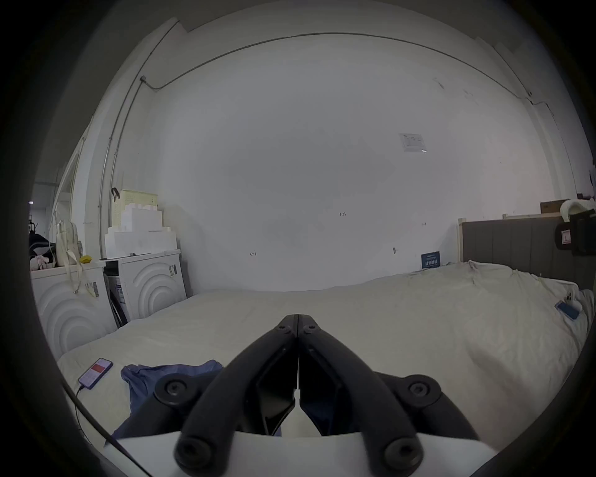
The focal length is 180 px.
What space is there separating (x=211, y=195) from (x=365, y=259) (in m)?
1.23

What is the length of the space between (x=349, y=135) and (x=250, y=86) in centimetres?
103.4

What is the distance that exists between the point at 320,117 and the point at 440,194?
1096mm

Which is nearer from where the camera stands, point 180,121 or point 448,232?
point 448,232

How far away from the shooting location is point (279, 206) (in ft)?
3.89

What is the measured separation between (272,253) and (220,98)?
1.55 m

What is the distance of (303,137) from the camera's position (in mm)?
1150

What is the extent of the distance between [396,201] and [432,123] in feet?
2.91

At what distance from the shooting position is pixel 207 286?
1.28 m

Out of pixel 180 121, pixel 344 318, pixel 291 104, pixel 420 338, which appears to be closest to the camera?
pixel 420 338

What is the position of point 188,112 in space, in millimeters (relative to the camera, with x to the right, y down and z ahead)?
(-1132, -1296, 1262)

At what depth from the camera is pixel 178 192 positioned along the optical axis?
1.29 m

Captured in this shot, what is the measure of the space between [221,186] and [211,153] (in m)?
0.33

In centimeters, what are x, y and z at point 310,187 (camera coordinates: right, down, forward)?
(7.9, -35.0, 115.9)

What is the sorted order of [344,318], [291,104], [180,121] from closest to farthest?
[344,318] → [291,104] → [180,121]

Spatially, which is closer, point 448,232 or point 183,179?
point 448,232

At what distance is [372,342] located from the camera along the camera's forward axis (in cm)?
44.2

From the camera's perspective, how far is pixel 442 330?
382mm

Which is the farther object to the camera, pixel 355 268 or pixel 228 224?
pixel 228 224

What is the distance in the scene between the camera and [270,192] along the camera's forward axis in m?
1.19

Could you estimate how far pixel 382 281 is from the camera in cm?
100.4

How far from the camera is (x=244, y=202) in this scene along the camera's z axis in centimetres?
121.6

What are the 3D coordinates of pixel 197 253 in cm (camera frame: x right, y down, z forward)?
(-82.4, 12.1, 128.0)
